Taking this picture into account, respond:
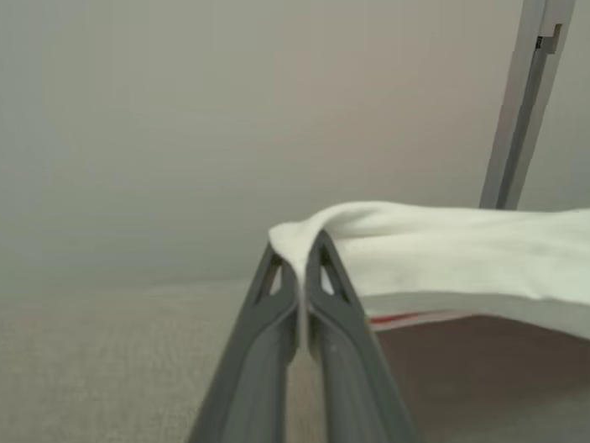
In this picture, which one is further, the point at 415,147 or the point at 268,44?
the point at 415,147

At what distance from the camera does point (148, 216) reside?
51.3cm

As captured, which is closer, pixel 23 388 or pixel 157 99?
pixel 23 388

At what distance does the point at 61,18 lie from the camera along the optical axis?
0.40m

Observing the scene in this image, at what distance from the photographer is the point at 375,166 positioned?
1.656 feet

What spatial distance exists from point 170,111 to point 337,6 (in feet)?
0.70

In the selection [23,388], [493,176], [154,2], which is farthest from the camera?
[493,176]

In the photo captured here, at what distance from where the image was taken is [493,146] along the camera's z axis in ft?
1.68

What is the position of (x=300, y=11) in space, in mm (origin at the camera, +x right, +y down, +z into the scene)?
(5, -218, 417)

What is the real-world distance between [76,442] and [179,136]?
329 mm

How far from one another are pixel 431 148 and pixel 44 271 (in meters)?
0.52

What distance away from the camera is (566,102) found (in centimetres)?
49.5

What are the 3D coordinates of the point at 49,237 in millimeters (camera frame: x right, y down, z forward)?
(-307, 20, 518)

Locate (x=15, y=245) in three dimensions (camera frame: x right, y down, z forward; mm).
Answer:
(-351, 30, 519)

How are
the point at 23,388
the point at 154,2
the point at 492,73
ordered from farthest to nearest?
the point at 492,73 → the point at 154,2 → the point at 23,388

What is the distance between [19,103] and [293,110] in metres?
0.29

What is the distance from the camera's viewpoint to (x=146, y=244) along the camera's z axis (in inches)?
20.92

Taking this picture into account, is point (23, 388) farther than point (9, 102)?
No

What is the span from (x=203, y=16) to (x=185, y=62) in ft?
0.17

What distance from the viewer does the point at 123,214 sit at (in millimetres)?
509

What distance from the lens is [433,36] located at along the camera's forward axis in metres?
0.44

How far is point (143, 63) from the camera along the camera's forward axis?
1.410ft

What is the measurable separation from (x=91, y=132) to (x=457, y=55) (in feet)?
1.38
